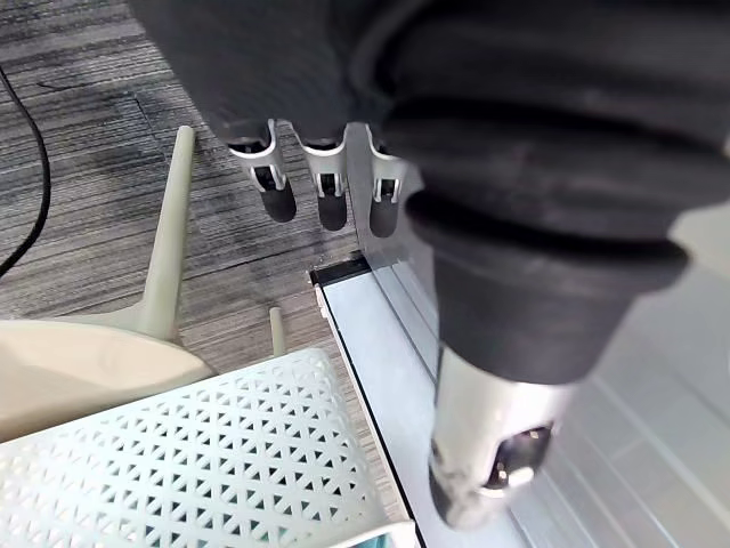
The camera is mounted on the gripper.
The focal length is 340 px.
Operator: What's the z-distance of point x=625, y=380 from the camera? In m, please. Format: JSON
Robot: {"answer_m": 0.170}
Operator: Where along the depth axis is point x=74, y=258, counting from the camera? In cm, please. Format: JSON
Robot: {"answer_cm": 53.6}
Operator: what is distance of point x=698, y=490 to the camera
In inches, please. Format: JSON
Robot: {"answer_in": 6.2}
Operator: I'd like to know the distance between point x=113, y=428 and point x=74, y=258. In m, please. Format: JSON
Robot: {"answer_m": 0.458}
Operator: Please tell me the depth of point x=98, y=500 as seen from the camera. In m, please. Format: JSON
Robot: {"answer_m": 0.188}
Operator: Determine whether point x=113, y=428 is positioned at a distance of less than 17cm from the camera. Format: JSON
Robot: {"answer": false}
